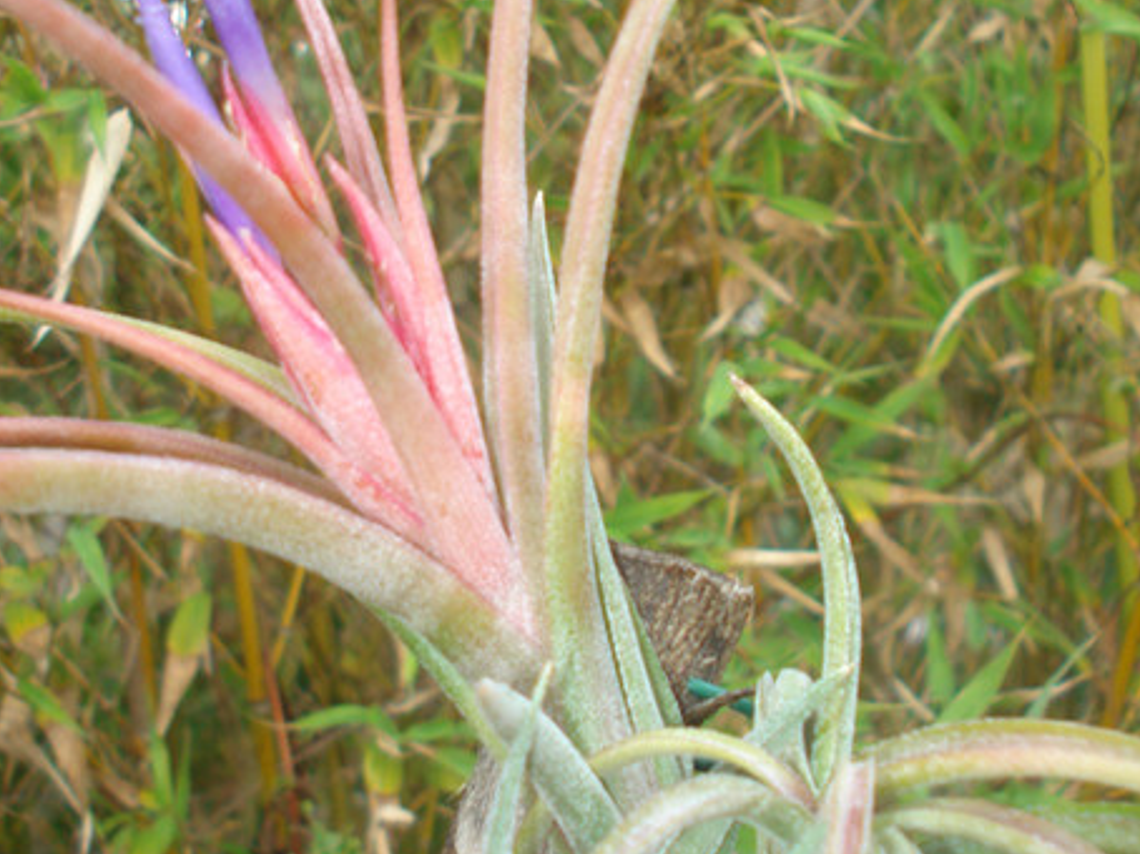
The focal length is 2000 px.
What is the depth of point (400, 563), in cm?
21.2
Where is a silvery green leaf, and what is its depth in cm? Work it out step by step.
Position in the image: (834, 583)
Opposite edges: (744, 383), (849, 754)
Span in pixels = √((849 − 744)² + (754 − 383)²) = 386 px
Actual span ≈ 4.3 cm
Distance from the camera = focal length × actual span ÷ span in pixels = 2000 × 4.3 ÷ 386 = 22.3 cm
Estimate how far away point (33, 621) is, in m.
0.373
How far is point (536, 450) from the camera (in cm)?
22.3
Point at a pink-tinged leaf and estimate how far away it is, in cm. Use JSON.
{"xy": [513, 101], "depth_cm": 22.7}
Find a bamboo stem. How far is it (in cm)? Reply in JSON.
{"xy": [1091, 64], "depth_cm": 40.6}
